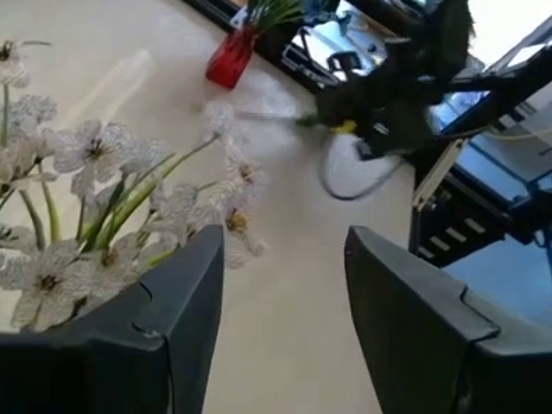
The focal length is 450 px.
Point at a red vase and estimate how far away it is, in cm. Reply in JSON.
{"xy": [230, 59], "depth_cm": 69.9}
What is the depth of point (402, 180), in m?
0.83
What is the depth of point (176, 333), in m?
0.07
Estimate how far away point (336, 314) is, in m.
0.59
